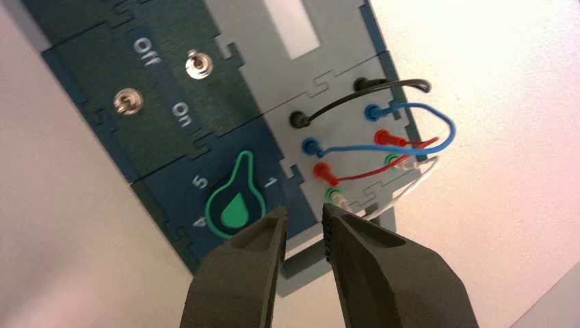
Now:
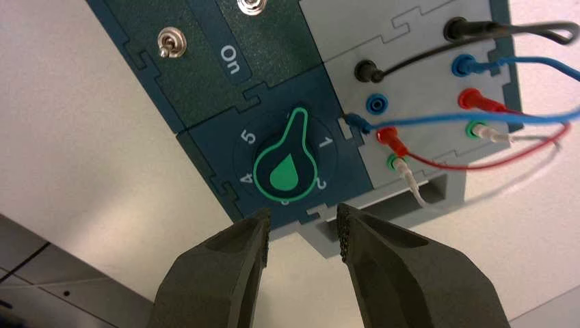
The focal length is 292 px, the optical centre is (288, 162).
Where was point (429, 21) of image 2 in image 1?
[342, 80]
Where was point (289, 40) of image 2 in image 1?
[233, 97]
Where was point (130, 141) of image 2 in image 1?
[77, 201]
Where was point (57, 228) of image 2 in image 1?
out of view
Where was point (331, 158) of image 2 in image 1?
[276, 195]
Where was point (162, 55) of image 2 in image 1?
[119, 112]
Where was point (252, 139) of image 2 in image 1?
[204, 183]
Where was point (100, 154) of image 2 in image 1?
[41, 216]
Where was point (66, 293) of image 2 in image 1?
out of view
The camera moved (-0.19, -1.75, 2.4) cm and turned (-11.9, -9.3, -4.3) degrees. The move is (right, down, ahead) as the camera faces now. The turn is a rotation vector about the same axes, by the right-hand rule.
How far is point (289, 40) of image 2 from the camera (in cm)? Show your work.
Match in image 1: (233, 97)
Lens distortion: small
With the camera's turn undone = (233, 97) rotated by (11.9, 9.3, 4.3) degrees = (287, 28)
Shift in y = 28 − 40 = -12 px
Pixels from centre = 28 − 162 = -134 px
Depth = (focal length × move down − pixels from centre × move ahead) / shift = (292 × (-1.75) − (-134) × 2.4) / (-12) = (-511 − (-321.6)) / (-12) = -189.4 / (-12) = 15.8 cm
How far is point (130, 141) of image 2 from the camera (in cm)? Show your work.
Match in image 1: (77, 201)
Lens distortion: small
With the camera's turn undone = (77, 201) rotated by (11.9, 9.3, 4.3) degrees = (142, 126)
Shift in y = 126 − 141 = -15 px
Pixels from centre = 126 − 162 = -36 px
Depth = (focal length × move down − pixels from centre × move ahead) / shift = (292 × (-1.75) − (-36) × 2.4) / (-15) = (-511 − (-86.4)) / (-15) = -424.6 / (-15) = 28.3 cm
